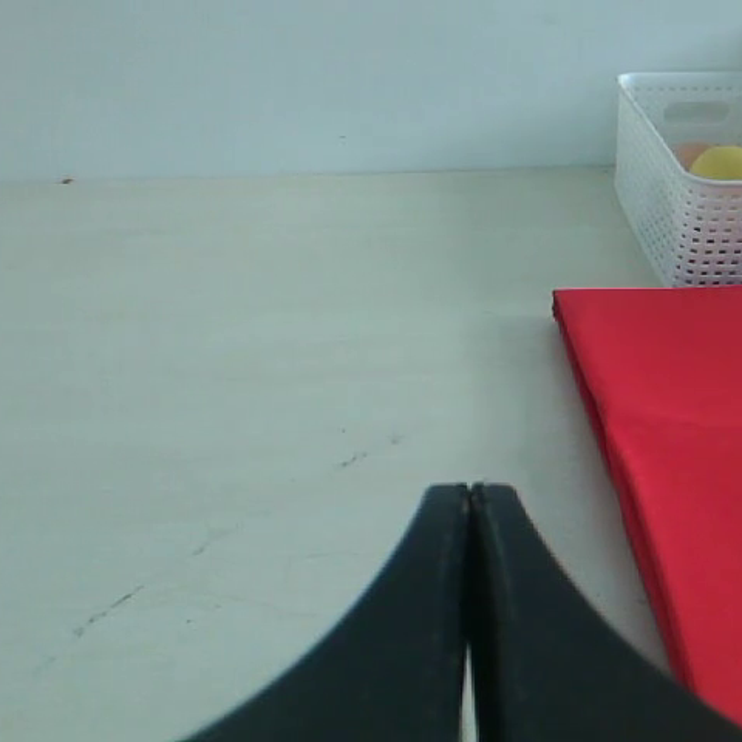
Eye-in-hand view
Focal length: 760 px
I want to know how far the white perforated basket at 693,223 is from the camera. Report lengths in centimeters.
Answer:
46.2 centimeters.
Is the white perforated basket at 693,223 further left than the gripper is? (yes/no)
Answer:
No.
